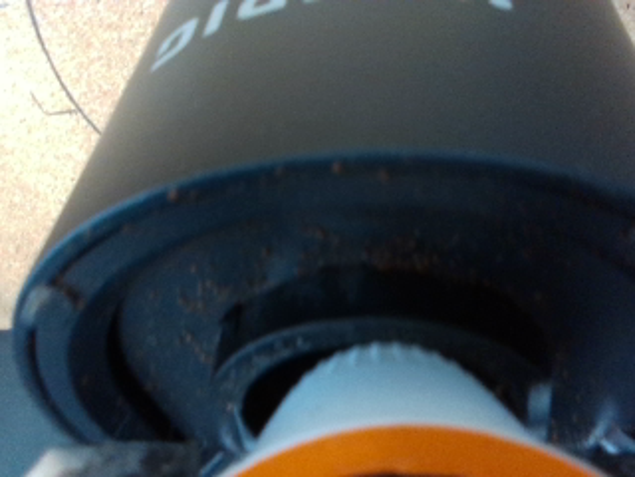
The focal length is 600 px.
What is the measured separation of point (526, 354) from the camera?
9.0cm

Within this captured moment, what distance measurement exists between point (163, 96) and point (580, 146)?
0.180 feet

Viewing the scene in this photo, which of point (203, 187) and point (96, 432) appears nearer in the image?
point (203, 187)

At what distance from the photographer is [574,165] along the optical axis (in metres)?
0.06

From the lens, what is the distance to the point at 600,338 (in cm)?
9.6

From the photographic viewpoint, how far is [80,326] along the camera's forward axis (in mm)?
90

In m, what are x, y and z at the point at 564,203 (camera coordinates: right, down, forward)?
(0.026, -0.004, 0.066)

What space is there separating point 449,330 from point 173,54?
59mm

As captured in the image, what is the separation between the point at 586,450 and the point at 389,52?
0.10 metres

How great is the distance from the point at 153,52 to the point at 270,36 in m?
0.03

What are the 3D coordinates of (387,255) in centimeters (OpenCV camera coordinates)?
(0.9, 0.3, 8.6)

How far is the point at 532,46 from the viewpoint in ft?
0.26

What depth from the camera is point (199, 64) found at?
86 mm

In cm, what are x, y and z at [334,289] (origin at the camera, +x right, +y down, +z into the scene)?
(0.1, 0.8, 8.8)

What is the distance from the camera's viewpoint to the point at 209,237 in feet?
0.28

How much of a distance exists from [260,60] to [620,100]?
4.7 centimetres

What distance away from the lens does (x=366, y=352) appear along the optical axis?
0.09 metres

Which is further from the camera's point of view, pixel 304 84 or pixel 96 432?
pixel 96 432

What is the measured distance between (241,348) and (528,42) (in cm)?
6.0

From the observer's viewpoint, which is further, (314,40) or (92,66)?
(92,66)

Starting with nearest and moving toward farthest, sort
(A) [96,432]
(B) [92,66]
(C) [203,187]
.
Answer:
(C) [203,187]
(A) [96,432]
(B) [92,66]

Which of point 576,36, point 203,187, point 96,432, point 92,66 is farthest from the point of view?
point 92,66

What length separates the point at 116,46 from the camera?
36.5cm
